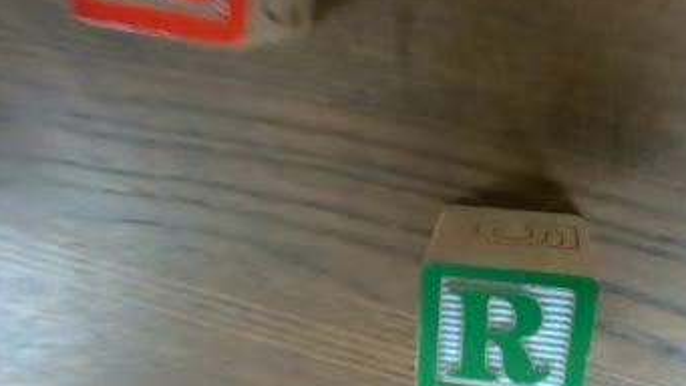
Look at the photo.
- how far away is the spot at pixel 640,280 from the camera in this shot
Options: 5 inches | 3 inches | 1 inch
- 5 inches
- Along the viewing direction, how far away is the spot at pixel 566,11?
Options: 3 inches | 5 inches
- 5 inches
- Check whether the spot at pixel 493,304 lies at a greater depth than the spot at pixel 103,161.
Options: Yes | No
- No
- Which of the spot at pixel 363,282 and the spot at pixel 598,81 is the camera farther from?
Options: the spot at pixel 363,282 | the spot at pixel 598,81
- the spot at pixel 363,282
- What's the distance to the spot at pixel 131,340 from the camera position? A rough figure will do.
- 7 inches
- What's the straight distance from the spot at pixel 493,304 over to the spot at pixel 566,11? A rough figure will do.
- 2 inches
